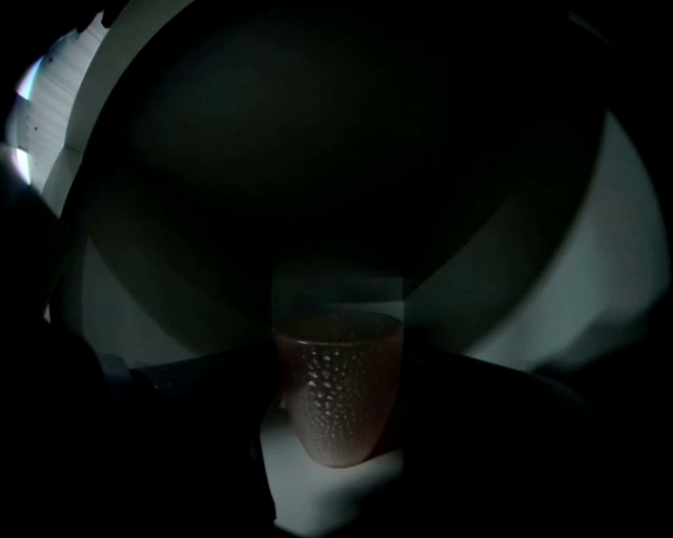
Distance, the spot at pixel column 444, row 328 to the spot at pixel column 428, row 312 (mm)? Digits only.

48

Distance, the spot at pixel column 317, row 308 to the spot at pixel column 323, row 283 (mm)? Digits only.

62

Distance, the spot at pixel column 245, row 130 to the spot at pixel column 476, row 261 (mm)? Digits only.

193

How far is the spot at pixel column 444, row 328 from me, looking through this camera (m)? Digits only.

0.165

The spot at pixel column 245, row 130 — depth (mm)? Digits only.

70

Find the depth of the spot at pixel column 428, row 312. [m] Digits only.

0.212

